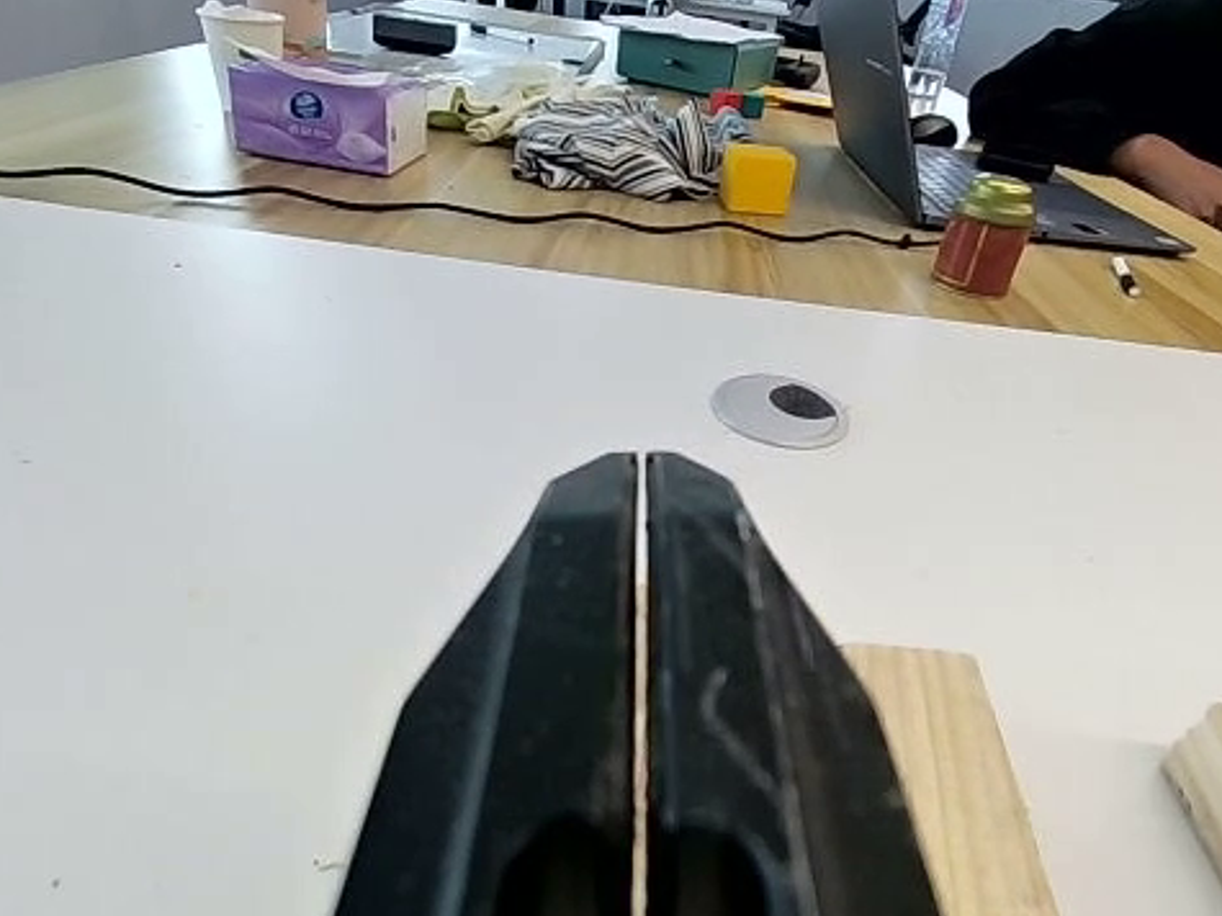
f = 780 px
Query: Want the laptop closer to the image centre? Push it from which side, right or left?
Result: Right.
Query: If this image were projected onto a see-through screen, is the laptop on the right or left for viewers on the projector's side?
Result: Right.
